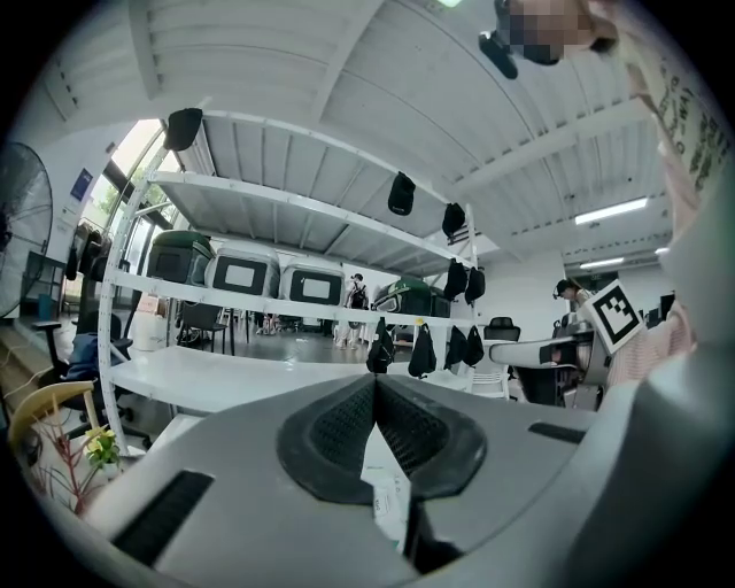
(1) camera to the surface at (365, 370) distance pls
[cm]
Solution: 113.5cm.
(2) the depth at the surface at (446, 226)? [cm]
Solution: 102.5cm.
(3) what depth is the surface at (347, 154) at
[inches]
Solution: 30.9in.
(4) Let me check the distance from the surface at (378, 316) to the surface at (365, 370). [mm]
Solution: 599mm.
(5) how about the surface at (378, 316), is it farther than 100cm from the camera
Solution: Nope.
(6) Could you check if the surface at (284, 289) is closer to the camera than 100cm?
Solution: Yep.
